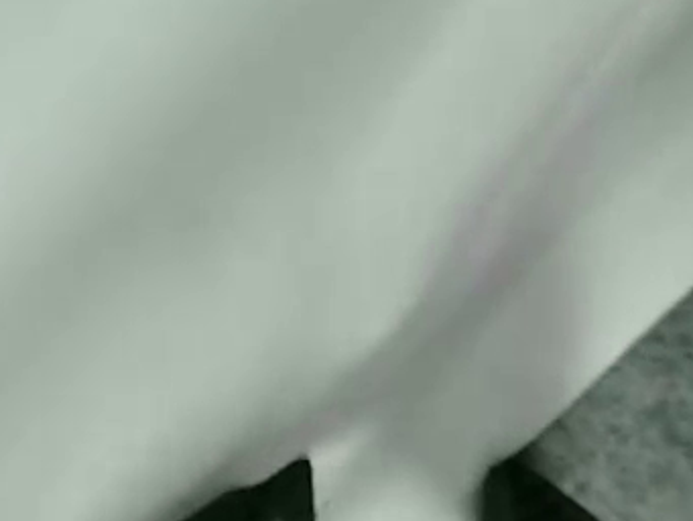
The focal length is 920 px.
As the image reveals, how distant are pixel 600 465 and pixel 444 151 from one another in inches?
1.86

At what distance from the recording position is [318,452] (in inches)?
5.57

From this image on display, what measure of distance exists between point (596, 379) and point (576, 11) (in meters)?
0.047

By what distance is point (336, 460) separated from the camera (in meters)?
0.141

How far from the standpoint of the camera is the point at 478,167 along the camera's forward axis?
4.97 inches

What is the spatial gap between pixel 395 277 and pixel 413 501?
0.034m

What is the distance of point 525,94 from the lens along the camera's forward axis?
0.123m

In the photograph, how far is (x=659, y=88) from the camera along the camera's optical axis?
0.117 meters

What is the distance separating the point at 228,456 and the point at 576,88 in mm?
76

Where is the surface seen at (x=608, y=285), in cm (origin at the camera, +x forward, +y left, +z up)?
(12.1, -3.5, -0.3)

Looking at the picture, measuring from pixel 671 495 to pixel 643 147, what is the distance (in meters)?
0.046

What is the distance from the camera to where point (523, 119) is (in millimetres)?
123

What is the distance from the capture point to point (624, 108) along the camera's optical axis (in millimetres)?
119

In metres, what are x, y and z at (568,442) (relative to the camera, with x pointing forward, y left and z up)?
(0.121, -0.030, -0.024)

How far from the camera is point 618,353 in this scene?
11.6cm

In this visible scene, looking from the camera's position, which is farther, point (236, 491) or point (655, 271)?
point (236, 491)

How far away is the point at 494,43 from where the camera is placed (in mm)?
123

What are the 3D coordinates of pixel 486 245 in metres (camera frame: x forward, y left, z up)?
(0.128, -0.020, 0.002)

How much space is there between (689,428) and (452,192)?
44 mm
